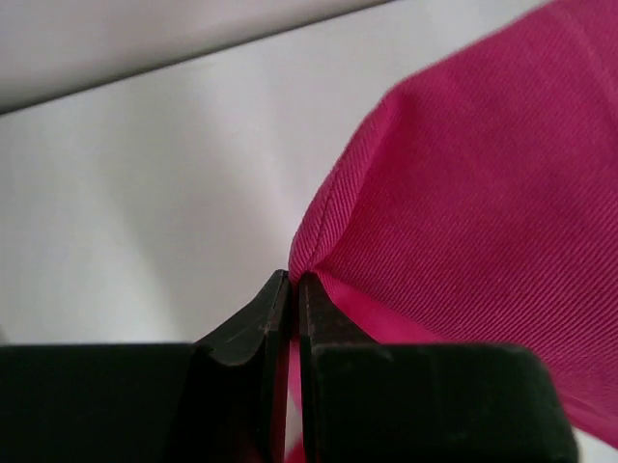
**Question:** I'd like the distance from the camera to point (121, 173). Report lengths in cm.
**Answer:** I'd say 33.2 cm.

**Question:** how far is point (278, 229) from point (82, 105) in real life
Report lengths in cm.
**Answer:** Looks like 20.3 cm.

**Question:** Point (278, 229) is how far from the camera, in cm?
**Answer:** I'd estimate 37.8 cm.

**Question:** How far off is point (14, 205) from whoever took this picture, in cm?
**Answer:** Around 31.3 cm.

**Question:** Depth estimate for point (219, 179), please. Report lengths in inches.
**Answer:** It's 14.1 in away.

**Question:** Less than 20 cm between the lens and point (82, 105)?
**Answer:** no

